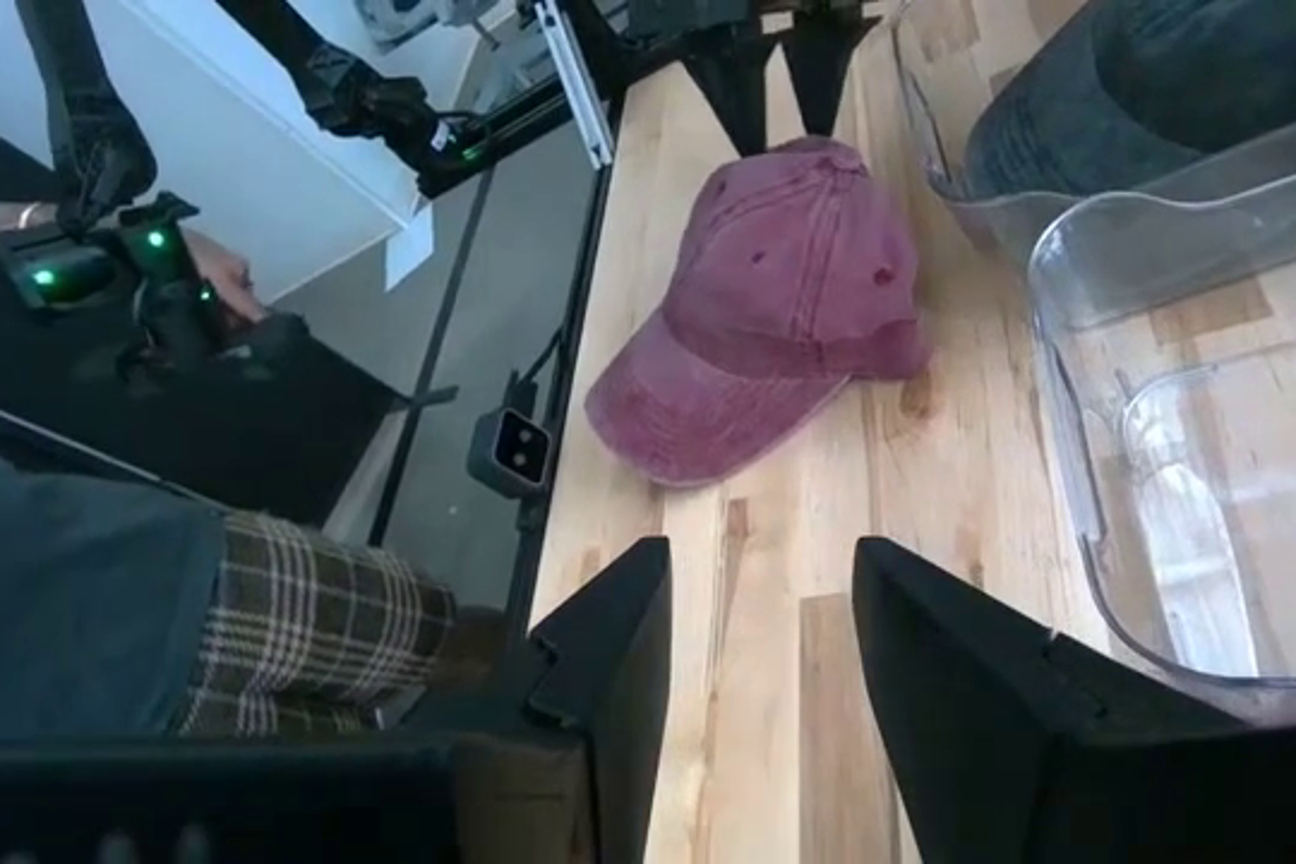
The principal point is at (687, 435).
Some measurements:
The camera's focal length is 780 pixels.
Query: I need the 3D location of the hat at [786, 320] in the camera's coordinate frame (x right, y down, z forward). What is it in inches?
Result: (1.7, -2.3, 15.7)
